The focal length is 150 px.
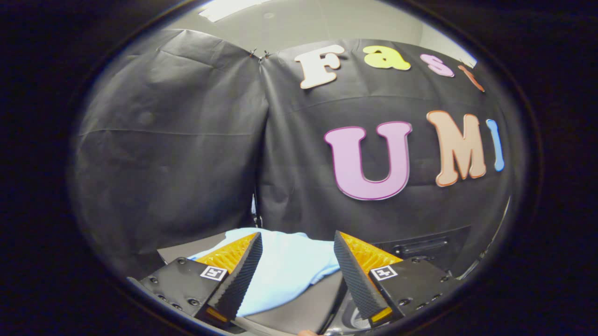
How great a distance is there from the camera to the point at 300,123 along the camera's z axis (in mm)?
598

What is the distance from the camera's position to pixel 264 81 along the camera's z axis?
65.6 cm

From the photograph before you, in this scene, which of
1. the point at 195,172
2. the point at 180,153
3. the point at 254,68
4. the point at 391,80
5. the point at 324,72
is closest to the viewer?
the point at 180,153

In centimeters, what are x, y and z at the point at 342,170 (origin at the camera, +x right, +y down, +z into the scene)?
(14.6, -1.7, 55.0)

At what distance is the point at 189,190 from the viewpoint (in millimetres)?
351

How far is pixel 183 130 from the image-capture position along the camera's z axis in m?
0.329

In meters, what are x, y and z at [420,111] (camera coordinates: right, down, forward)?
(0.426, -0.259, 0.383)

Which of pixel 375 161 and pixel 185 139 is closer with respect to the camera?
pixel 185 139

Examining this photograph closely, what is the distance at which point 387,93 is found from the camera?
0.437 m

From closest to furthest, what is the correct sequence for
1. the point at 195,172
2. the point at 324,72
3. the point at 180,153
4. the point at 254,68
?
the point at 180,153 → the point at 195,172 → the point at 324,72 → the point at 254,68

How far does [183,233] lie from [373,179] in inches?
25.80

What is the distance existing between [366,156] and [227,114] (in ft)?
1.742

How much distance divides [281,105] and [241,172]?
1.246 ft

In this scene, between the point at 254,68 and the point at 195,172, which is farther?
the point at 254,68

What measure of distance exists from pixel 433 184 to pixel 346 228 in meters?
0.389

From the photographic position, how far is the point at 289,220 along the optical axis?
25.32 inches

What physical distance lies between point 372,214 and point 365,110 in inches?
17.47

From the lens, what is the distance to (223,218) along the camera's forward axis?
45.4 cm

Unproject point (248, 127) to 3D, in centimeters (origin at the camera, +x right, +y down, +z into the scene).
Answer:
(-21.3, -21.2, 55.6)

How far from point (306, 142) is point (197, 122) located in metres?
0.410

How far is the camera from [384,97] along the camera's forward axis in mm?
443

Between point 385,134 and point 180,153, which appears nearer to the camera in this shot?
point 180,153

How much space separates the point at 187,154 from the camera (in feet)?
1.136
